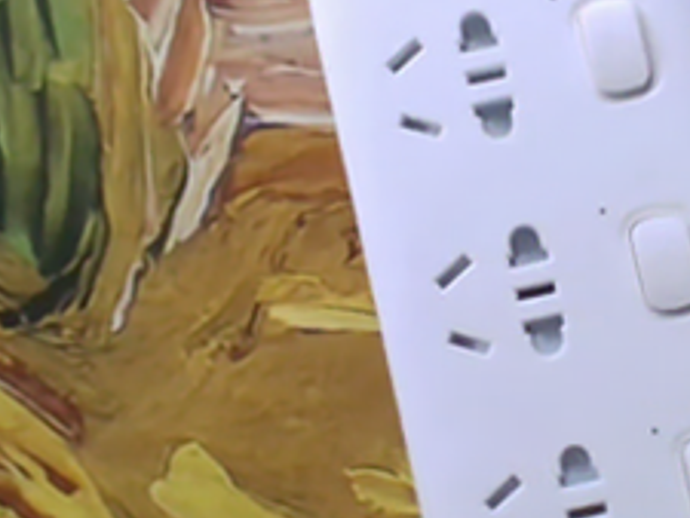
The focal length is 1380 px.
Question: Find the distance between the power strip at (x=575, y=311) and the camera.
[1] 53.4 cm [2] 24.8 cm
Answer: 2

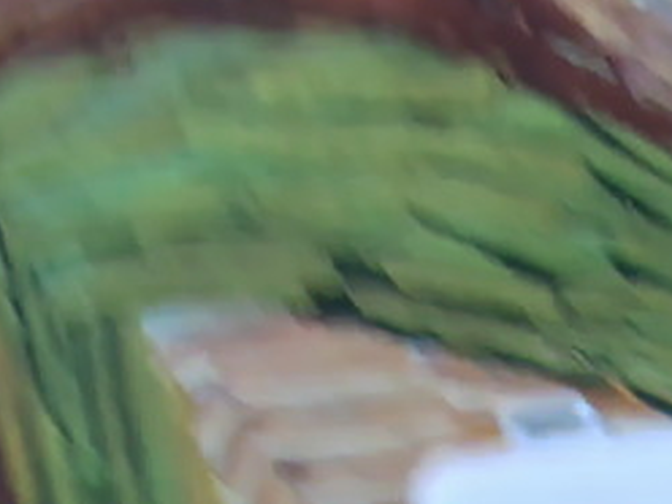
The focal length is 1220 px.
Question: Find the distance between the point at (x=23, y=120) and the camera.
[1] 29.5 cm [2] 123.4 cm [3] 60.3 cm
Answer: 1

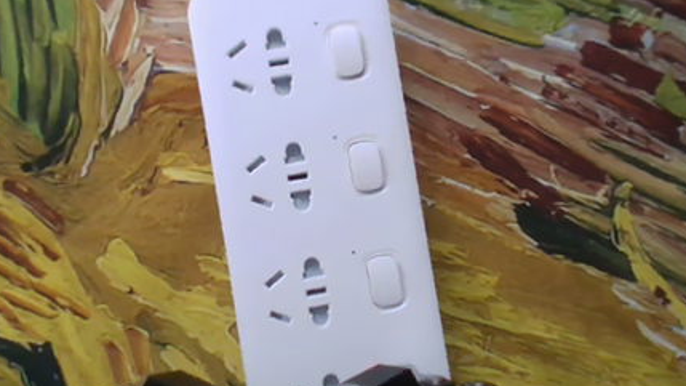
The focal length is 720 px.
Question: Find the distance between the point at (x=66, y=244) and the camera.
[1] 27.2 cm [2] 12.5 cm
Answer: 1

